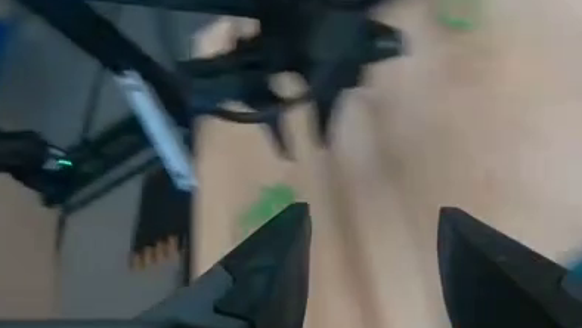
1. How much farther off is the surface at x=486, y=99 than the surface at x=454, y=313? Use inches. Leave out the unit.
11.9
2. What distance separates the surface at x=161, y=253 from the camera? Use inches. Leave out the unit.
75.6
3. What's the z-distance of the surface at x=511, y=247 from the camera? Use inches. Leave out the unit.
3.2
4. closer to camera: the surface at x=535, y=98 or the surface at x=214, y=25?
surface at x=535, y=98
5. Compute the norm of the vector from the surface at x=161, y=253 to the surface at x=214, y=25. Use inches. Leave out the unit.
54.0
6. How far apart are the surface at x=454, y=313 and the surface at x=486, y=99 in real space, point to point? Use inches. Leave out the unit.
13.5
